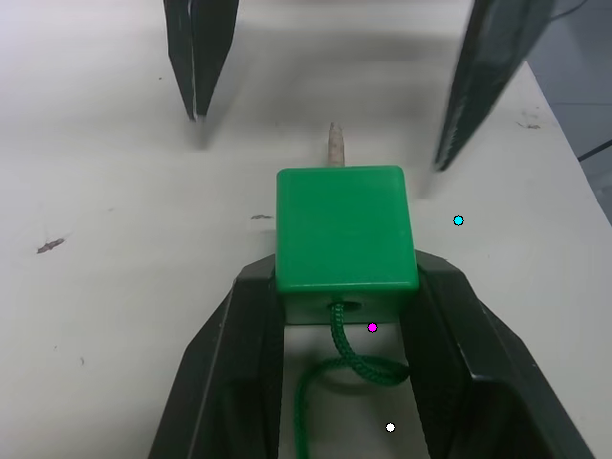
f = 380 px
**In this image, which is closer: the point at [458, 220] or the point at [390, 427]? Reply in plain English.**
When the point at [458, 220] and the point at [390, 427] are compared by distance to the camera, the closer is the point at [390, 427].

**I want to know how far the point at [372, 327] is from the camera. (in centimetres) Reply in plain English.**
The distance between the camera and the point at [372, 327] comes out to 9.2cm.

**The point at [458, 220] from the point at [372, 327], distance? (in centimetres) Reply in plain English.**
The estimated distance from the point at [372, 327] to the point at [458, 220] is 4.1cm.

